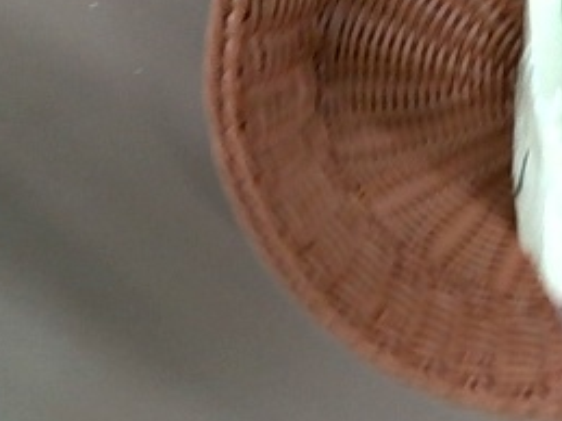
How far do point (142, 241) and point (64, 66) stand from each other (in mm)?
99

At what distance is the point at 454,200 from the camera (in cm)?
38.7

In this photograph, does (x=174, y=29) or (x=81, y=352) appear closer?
(x=174, y=29)

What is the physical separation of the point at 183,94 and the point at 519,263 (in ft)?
0.596

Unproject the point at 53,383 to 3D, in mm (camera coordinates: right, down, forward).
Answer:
(-132, 101, 510)

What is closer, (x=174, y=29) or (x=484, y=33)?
(x=484, y=33)

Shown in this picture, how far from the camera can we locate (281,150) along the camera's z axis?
377 mm

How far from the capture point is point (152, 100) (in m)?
0.420

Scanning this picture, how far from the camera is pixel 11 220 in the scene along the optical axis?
470 millimetres

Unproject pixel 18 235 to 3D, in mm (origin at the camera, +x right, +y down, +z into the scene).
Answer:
(-141, 13, 473)

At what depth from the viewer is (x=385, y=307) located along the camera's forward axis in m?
0.392

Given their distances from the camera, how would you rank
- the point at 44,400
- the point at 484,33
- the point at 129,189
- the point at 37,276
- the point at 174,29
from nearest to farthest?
the point at 484,33, the point at 174,29, the point at 129,189, the point at 37,276, the point at 44,400

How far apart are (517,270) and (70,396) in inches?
10.81

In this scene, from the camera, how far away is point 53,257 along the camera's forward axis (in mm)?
473

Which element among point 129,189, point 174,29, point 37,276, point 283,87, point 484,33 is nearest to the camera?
point 484,33

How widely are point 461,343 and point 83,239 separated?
0.208 m

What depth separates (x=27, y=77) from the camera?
432mm

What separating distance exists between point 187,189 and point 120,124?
46 mm

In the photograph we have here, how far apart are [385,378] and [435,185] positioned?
0.123 meters

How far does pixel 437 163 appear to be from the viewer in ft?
1.247

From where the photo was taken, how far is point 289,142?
0.379 m

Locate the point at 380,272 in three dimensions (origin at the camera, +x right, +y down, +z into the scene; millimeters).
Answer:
(48, 29, 396)

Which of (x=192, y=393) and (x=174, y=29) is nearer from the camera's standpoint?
(x=174, y=29)
